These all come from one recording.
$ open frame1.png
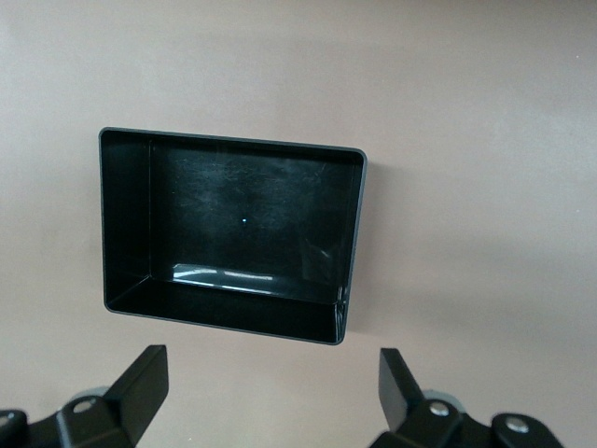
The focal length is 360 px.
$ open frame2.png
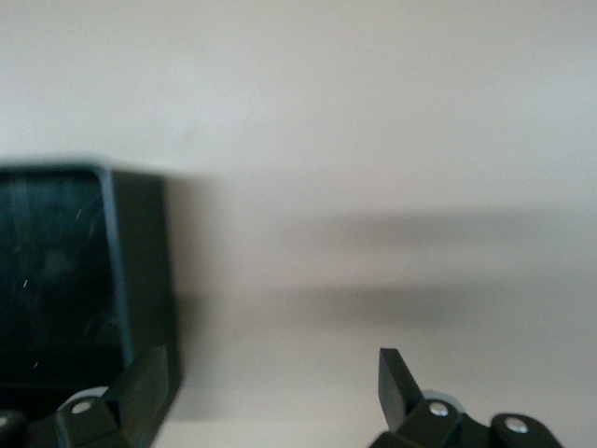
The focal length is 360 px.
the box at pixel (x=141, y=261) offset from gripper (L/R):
11.0 cm left.
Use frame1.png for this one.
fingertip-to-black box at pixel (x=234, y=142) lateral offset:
7.2 cm left.
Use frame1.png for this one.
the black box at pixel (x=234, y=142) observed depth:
46.7 cm.
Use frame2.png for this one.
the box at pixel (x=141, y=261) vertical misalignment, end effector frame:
1.9 cm up.
